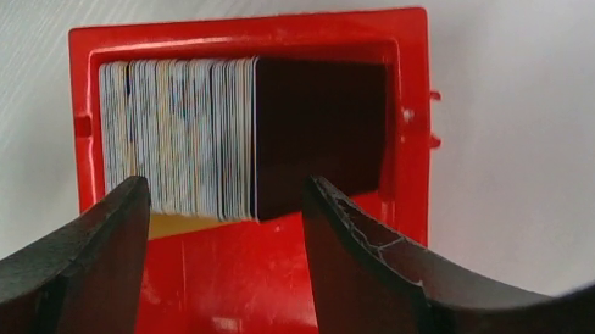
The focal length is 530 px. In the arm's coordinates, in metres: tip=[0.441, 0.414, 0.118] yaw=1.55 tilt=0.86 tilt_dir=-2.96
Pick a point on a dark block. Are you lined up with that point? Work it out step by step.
Dark block: at (320, 137)
Where the gripper would land if lowered straight down: (239, 175)
Gap right in the image ≈ 0.026 m
Gap up in the image ≈ 0.013 m
Image right, in the arm's axes = (cos(yaw), sin(yaw)) = (cos(1.55), sin(1.55)) = (0.021, 1.000)
Image up, in the arm's axes = (-sin(yaw), cos(yaw)) = (-1.000, 0.021)
Move = gap right × image right + gap up × image up = 0.026 × (0.021, 1.000) + 0.013 × (-1.000, 0.021) = (-0.012, 0.026) m
Goal = tip + move = (0.441, 0.414) + (-0.012, 0.026) = (0.429, 0.440) m
Distance to move = √((-0.012)² + 0.026²) = 0.029 m
Lined up (within 0.02 m)? 0.029 ≥ 0.02, so no
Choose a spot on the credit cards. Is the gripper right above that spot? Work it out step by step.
Credit cards: at (183, 137)
Where the gripper would land if lowered straight down: (239, 175)
Gap right in the image ≈ -0.019 m
Gap up in the image ≈ 0.013 m
Image right, in the arm's axes = (cos(yaw), sin(yaw)) = (cos(1.55), sin(1.55)) = (0.021, 1.000)
Image up, in the arm's axes = (-sin(yaw), cos(yaw)) = (-1.000, 0.021)
Move = gap right × image right + gap up × image up = -0.019 × (0.021, 1.000) + 0.013 × (-1.000, 0.021) = (-0.013, -0.019) m
Goal = tip + move = (0.441, 0.414) + (-0.013, -0.019) = (0.428, 0.395) m
Distance to move = √((-0.013)² + (-0.019)²) = 0.023 m
Lined up (within 0.02 m)? 0.023 ≥ 0.02, so no
